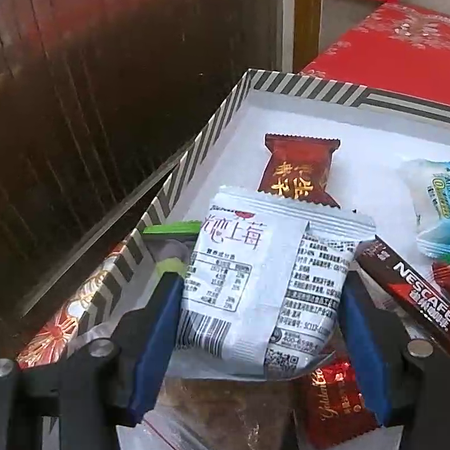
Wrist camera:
### Determine the physical width of the white snack packet near x=271, y=261. (in millimeters) A rough figure will do.
About 51 millimetres.

### What's the depth to the white snack packet near x=271, y=261, in millimeters? A rough figure will do.
About 113 millimetres.

